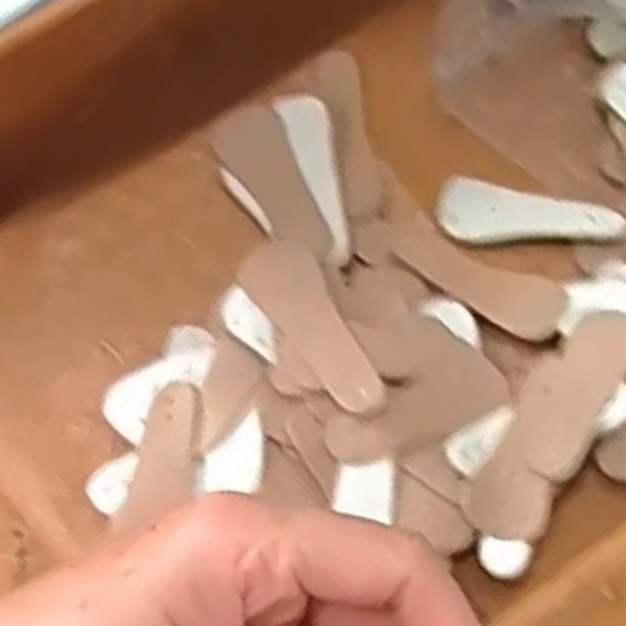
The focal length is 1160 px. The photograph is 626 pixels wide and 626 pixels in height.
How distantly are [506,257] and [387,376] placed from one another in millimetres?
71

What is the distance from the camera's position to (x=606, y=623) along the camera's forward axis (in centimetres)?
33.4

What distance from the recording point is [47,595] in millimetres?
237

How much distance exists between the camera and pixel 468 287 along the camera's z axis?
0.39 m

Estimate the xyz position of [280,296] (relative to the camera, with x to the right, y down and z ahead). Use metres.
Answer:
(-0.010, -0.005, 0.355)

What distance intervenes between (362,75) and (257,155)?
4.8 cm

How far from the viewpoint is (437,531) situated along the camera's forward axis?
0.34 metres

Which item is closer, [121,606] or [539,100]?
[121,606]

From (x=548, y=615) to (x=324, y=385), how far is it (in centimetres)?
9.4

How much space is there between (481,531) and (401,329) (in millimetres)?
67

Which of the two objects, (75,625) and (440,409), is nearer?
(75,625)

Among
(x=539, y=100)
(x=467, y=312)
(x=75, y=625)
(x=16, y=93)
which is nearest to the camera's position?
(x=75, y=625)

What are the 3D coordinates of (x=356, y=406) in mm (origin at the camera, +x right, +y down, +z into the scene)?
(13, 28, 341)

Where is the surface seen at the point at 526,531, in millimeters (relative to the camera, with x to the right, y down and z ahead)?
(63, 65, 342)

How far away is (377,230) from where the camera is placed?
15.50 inches

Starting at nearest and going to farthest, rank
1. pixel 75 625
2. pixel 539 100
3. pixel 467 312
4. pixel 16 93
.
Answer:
1. pixel 75 625
2. pixel 16 93
3. pixel 467 312
4. pixel 539 100

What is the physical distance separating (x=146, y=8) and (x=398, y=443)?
0.15 metres

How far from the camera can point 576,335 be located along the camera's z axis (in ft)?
1.22

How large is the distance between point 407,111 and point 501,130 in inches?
1.32

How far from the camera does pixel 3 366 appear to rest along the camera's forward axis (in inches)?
14.66

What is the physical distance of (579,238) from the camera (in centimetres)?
39.6

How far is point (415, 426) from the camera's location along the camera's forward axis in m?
0.35

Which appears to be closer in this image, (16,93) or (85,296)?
(16,93)
